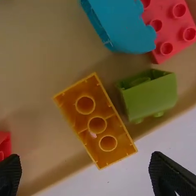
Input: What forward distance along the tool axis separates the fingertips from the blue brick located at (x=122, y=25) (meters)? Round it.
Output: 0.03 m
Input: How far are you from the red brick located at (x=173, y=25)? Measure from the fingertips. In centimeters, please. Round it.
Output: 10 cm
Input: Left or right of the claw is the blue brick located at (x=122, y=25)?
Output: right
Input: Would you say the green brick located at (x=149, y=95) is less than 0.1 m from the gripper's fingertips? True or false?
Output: true
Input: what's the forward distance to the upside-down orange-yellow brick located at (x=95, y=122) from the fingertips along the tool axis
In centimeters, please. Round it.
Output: 3 cm
